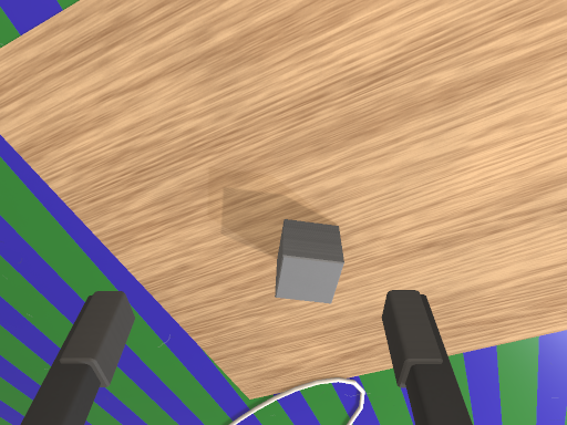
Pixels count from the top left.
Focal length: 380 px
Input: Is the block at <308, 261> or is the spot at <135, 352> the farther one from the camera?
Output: spot at <135, 352>
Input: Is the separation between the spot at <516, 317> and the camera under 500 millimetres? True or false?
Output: True.
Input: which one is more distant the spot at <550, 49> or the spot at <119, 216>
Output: spot at <119, 216>
